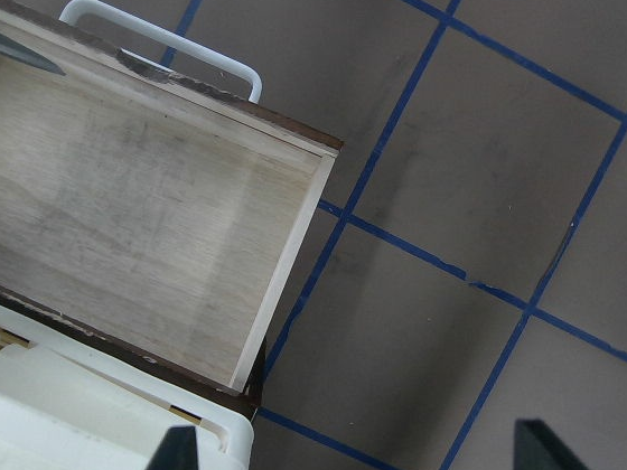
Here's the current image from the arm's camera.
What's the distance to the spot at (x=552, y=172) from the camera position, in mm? 580 mm
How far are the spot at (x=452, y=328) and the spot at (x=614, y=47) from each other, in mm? 362 mm
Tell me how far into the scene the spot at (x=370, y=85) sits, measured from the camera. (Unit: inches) 22.1 in
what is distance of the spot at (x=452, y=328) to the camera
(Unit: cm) 58.6 cm
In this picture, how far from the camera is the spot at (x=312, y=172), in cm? 43.4 cm
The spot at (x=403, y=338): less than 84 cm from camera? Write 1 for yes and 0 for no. 1
